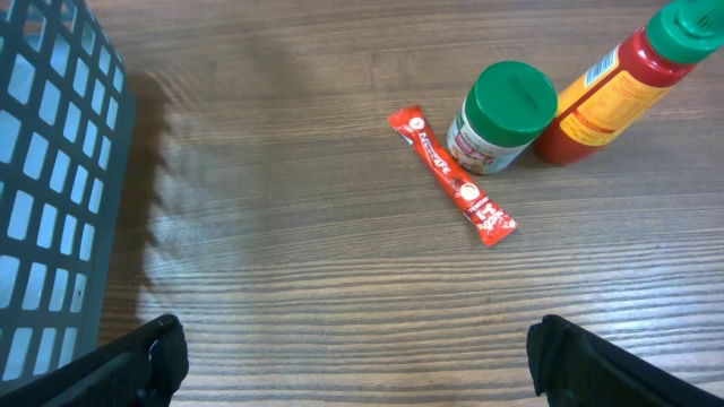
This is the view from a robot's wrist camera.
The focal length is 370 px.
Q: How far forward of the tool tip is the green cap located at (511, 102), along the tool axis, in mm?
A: 216 mm ahead.
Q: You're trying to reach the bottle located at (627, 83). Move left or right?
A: Right, judging by the image.
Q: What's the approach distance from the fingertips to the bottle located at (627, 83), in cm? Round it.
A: That'd be 20 cm.
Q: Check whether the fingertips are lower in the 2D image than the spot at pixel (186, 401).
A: No.
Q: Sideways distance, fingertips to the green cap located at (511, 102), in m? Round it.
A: Something like 0.11 m to the right.
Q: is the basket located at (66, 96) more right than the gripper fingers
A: no
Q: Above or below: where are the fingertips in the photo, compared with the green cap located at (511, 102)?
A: The fingertips appear below the green cap located at (511, 102) in the photo.
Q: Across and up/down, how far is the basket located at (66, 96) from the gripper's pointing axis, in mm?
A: Move the gripper 197 mm to the left and 30 mm up.
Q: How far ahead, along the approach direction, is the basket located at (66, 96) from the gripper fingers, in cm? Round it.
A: Roughly 18 cm ahead of the tips.
